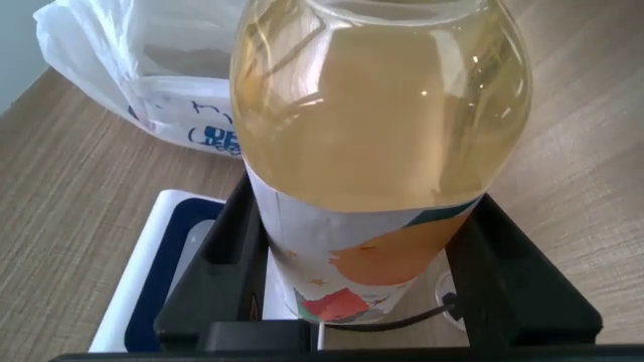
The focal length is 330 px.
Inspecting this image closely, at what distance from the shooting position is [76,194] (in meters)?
0.19

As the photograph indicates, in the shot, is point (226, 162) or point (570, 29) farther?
point (570, 29)

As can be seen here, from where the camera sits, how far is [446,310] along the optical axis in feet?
0.92

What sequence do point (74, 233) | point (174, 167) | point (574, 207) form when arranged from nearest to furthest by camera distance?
1. point (74, 233)
2. point (174, 167)
3. point (574, 207)

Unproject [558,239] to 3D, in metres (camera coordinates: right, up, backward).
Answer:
(0.227, -0.059, -0.313)

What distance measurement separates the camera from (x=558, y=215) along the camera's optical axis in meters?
0.32

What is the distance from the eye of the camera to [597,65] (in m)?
0.33

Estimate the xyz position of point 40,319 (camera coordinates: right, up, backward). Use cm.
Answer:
(-13.4, -6.7, -15.5)

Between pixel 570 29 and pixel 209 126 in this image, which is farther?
pixel 570 29

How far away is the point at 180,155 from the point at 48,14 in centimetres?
11.9

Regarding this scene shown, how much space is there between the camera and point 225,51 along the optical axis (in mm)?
299

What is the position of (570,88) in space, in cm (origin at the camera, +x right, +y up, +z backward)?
(26.7, 9.7, -35.2)

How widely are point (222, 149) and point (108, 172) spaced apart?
0.08 metres

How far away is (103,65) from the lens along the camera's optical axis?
219 millimetres

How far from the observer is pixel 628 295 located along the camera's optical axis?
25.2 centimetres

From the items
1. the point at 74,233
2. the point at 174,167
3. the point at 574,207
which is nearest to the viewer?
the point at 74,233

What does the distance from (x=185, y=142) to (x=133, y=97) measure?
0.05 metres

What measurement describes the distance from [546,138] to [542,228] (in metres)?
0.10

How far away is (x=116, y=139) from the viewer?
8.76 inches

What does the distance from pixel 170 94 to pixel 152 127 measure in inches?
1.58

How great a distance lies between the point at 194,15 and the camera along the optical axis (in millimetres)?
287

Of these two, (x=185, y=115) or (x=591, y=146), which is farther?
(x=591, y=146)

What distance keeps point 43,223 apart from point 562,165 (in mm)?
431
